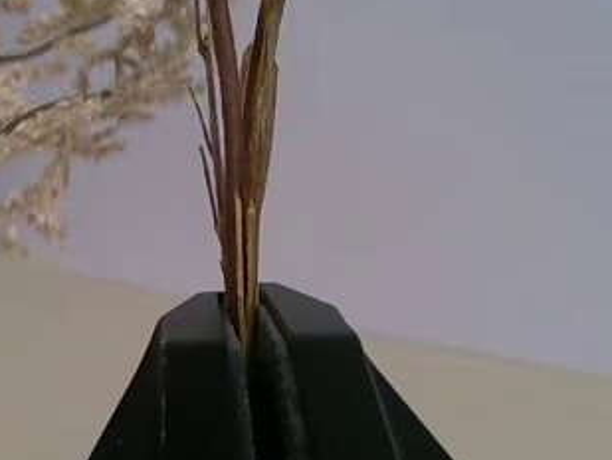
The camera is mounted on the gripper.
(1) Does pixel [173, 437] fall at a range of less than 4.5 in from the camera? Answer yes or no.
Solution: yes
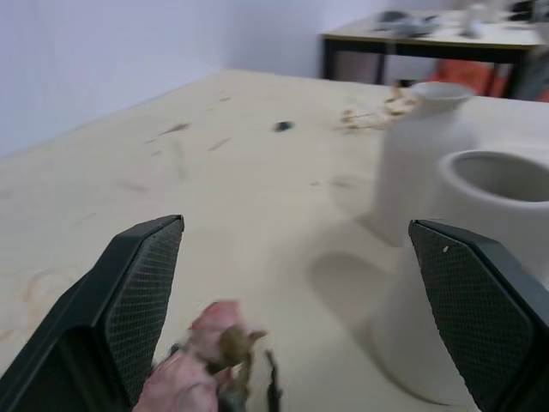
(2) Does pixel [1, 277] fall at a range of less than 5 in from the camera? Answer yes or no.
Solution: no
